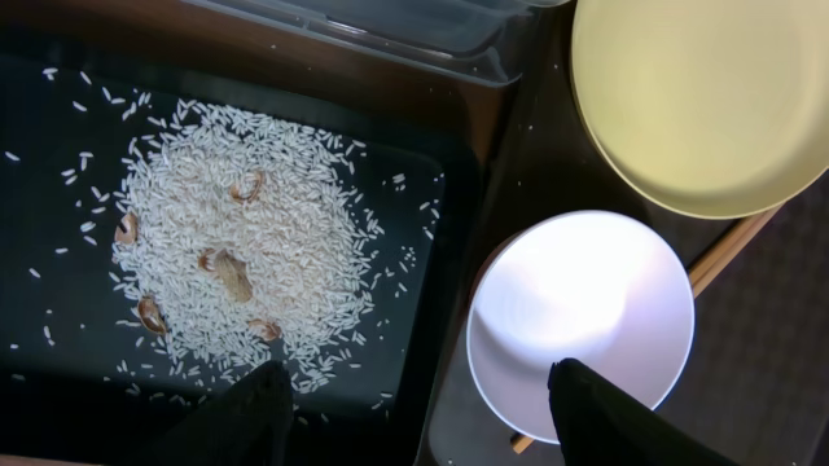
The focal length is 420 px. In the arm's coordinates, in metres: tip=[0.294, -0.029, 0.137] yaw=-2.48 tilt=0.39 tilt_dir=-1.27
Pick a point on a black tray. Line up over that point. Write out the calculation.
Black tray: at (73, 420)
Going straight down, the gripper lands at: (379, 270)
Gap right in the picture ≈ -0.162 m
Gap up in the picture ≈ -0.078 m
Picture right, in the arm's axes = (cos(yaw), sin(yaw)) = (cos(-2.48), sin(-2.48)) = (-0.789, -0.614)
Picture up, in the arm's axes = (-sin(yaw), cos(yaw)) = (0.614, -0.789)
Move = gap right × picture right + gap up × picture up = -0.162 × (-0.789, -0.614) + (-0.078) × (0.614, -0.789) = (0.080, 0.161) m
Target = tip + move = (0.294, -0.029) + (0.080, 0.161) = (0.374, 0.132) m
Length of the move = √(0.080² + 0.161²) = 0.180 m
Already lined up (within 0.02 m)? 0.180 ≥ 0.02, so no
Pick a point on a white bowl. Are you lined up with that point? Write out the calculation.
White bowl: at (583, 297)
Going straight down, the gripper lands at: (379, 270)
Gap right in the picture ≈ 0.121 m
Gap up in the picture ≈ -0.017 m
Picture right, in the arm's axes = (cos(yaw), sin(yaw)) = (cos(-2.48), sin(-2.48)) = (-0.789, -0.614)
Picture up, in the arm's axes = (-sin(yaw), cos(yaw)) = (0.614, -0.789)
Move = gap right × picture right + gap up × picture up = 0.121 × (-0.789, -0.614) + (-0.017) × (0.614, -0.789) = (-0.106, -0.061) m
Target = tip + move = (0.294, -0.029) + (-0.106, -0.061) = (0.188, -0.090) m
Length of the move = √((-0.106)² + (-0.061)²) = 0.122 m
Lined up (within 0.02 m)? 0.122 ≥ 0.02, so no
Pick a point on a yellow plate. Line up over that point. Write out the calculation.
Yellow plate: at (701, 71)
Going straight down, the gripper lands at: (379, 270)
Gap right in the picture ≈ 0.188 m
Gap up in the picture ≈ 0.116 m
Picture right, in the arm's axes = (cos(yaw), sin(yaw)) = (cos(-2.48), sin(-2.48)) = (-0.789, -0.614)
Picture up, in the arm's axes = (-sin(yaw), cos(yaw)) = (0.614, -0.789)
Move = gap right × picture right + gap up × picture up = 0.188 × (-0.789, -0.614) + 0.116 × (0.614, -0.789) = (-0.077, -0.207) m
Target = tip + move = (0.294, -0.029) + (-0.077, -0.207) = (0.217, -0.236) m
Length of the move = √((-0.077)² + (-0.207)²) = 0.221 m
Already lined up (within 0.02 m)? 0.221 ≥ 0.02, so no
